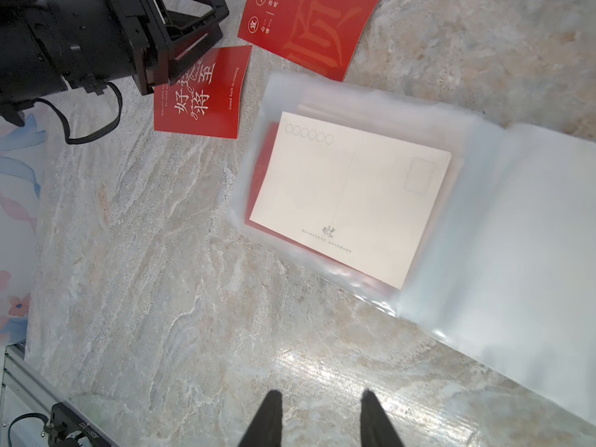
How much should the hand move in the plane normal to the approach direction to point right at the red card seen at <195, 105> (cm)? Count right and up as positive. (-15.6, 8.0)
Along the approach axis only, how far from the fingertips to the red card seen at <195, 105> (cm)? 29.9
